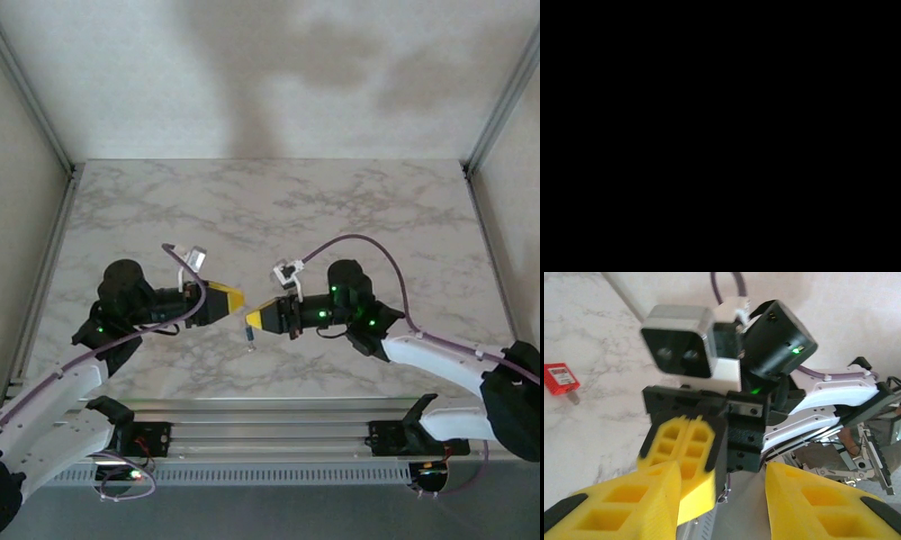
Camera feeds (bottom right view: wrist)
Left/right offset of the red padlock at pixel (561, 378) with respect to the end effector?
It comes to 0.254 m left.
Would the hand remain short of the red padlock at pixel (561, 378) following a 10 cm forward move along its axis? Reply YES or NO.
YES
